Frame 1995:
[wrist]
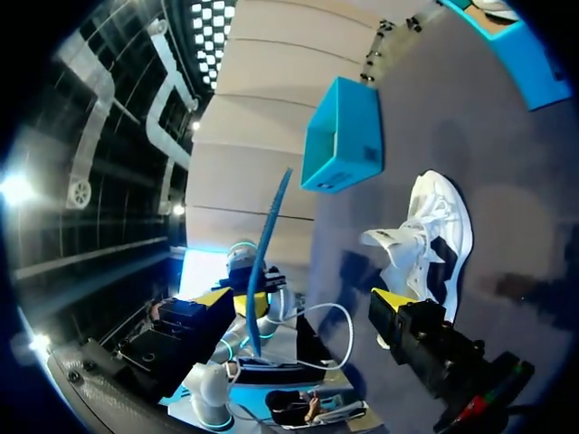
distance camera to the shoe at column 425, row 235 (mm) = 217
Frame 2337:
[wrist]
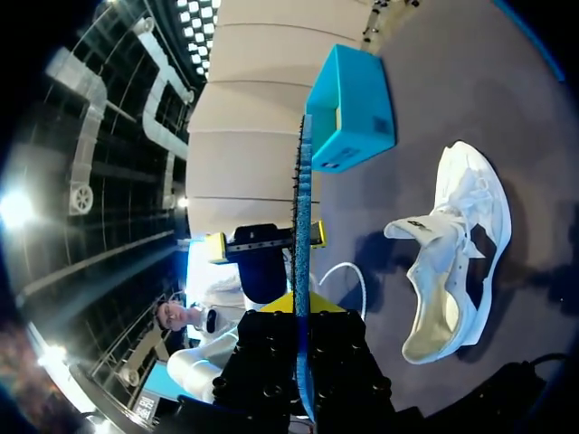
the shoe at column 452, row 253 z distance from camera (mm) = 136
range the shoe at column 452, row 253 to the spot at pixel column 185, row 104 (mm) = 7101
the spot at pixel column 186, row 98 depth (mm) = 4407
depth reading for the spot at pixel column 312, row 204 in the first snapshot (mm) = 2025
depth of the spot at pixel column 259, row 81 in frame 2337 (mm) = 1730
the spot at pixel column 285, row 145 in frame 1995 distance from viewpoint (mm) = 1829
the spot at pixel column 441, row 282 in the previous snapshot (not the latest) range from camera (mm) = 201
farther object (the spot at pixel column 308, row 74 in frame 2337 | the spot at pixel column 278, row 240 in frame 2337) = spot at pixel column 308, row 74 in frame 2337
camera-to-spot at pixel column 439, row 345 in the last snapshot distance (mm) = 147
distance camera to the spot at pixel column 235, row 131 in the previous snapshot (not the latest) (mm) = 1734
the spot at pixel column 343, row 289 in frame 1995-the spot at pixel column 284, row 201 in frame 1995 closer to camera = spot at pixel column 343, row 289 in frame 1995
